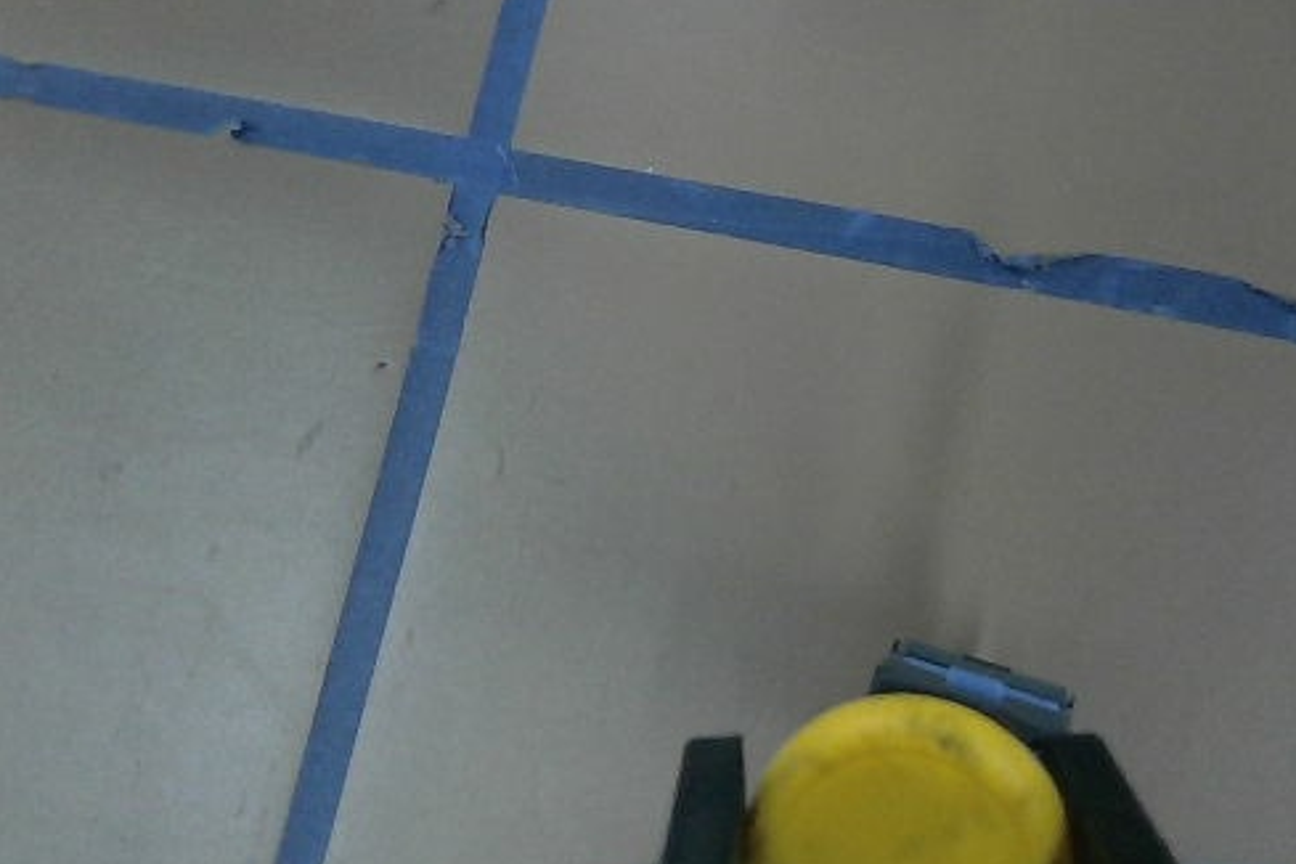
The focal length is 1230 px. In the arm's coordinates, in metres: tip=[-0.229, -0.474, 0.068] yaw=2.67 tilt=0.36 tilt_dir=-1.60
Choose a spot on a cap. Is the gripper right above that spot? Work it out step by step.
Cap: at (905, 844)
Where the gripper would land: (893, 812)
Error right in the image ≈ 0.004 m
Error up in the image ≈ 0.000 m
Image right, in the arm's axes = (cos(yaw), sin(yaw)) = (cos(2.67), sin(2.67)) = (-0.891, 0.454)
Image up, in the arm's axes = (-sin(yaw), cos(yaw)) = (-0.454, -0.891)
Move = error right · image right + error up · image up = 0.004 · (-0.891, 0.454) + 0.000 · (-0.454, -0.891) = (-0.004, 0.002) m
Goal = tip + move = (-0.229, -0.474) + (-0.004, 0.002) = (-0.233, -0.472) m
Distance to move = √((-0.004)² + 0.002²) = 0.004 m
Lined up (within 0.02 m)? 0.004 < 0.02, so yes
